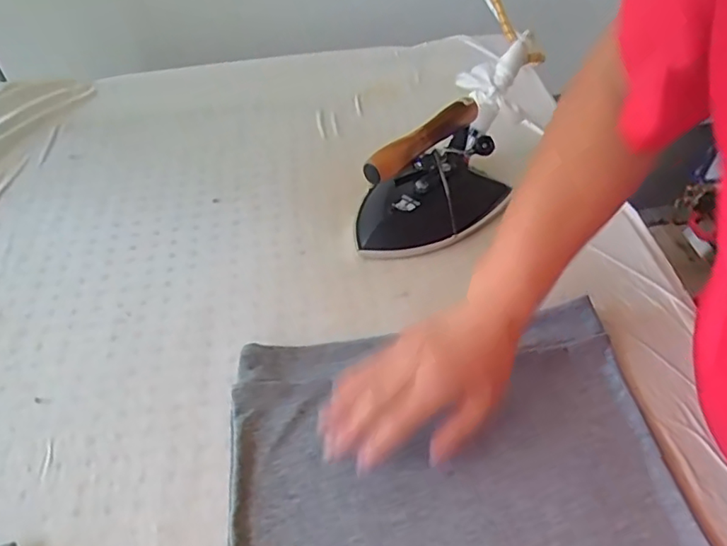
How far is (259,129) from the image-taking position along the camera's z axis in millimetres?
753

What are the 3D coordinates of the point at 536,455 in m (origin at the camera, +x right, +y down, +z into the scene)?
(0.145, 0.153, 0.467)

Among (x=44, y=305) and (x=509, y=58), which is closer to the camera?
(x=44, y=305)

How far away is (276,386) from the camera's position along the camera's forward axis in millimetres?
512

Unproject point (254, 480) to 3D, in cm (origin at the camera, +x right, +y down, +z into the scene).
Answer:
(-9.1, 17.3, 46.6)

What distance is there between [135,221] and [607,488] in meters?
0.570

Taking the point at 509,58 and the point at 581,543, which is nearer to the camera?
the point at 581,543

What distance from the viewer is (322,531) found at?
0.435 metres

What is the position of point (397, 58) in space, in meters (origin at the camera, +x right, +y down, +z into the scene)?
(0.052, -0.330, 0.857)

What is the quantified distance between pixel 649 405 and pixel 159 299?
49.3 cm

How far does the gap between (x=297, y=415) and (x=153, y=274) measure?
0.810 ft

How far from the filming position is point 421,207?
2.096ft

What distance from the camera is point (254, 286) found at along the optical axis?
1.976ft

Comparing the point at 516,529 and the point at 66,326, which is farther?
the point at 66,326

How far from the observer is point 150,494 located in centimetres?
46.5

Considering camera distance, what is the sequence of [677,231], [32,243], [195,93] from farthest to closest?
1. [677,231]
2. [195,93]
3. [32,243]

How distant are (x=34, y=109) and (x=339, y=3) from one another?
784 millimetres

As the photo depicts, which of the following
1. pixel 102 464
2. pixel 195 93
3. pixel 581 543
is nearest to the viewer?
pixel 581 543

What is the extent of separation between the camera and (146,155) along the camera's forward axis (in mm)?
719

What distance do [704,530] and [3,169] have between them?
833 millimetres

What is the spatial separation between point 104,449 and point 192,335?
0.133 meters

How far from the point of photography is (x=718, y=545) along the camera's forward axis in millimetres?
412

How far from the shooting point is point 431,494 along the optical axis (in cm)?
45.2
